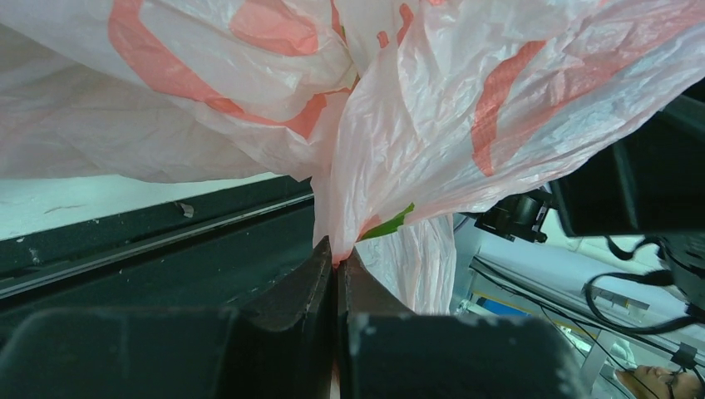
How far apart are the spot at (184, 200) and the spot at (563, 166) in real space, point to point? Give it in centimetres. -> 22.3 centimeters or so.
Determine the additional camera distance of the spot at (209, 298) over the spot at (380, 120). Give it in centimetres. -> Looks like 16.9 centimeters.
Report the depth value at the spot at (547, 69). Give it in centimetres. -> I'd say 11.6 centimeters.
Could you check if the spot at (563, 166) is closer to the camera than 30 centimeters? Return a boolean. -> true
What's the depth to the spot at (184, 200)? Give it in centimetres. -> Roughly 24.4 centimeters.
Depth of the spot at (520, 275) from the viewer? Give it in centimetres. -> The camera is 82.5 centimeters from the spot at (520, 275).
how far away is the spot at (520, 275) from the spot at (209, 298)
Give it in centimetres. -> Looks like 74.5 centimeters.
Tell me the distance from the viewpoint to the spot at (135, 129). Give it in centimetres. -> Looks like 18.5 centimeters.
